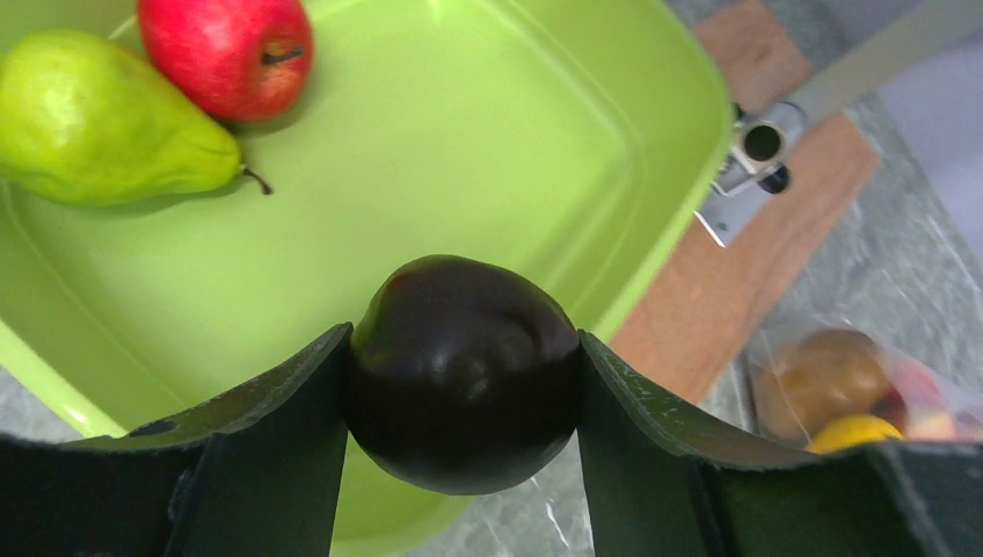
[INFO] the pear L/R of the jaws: Left.
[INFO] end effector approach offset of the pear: 9 cm.
